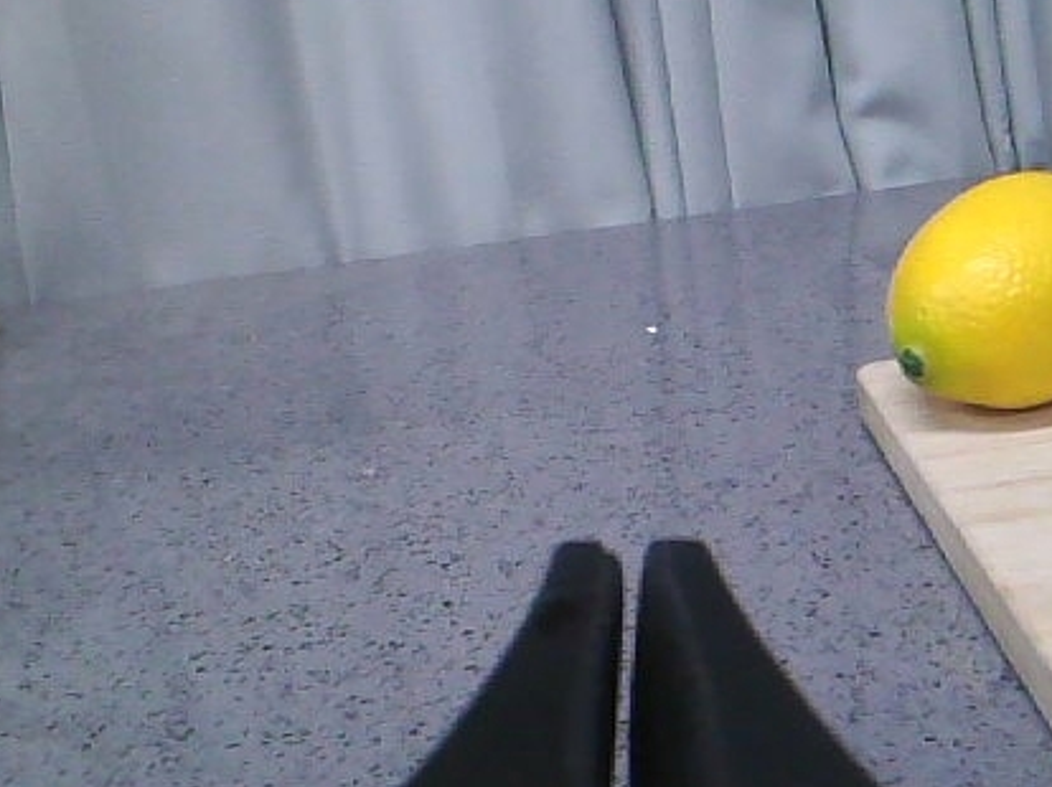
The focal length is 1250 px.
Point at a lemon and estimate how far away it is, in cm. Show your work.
Pixel: (1022, 285)
Edge pixels: (1020, 173), (1020, 407)
Span in the image = 407 - 173 = 234 px
Physical span ≈ 7.1 cm
Distance from the camera = focal length * physical span / span in the image = 1250 * 7.1 / 234 = 37.9 cm
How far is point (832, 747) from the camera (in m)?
0.080
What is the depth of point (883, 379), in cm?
41.4
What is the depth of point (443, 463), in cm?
44.4
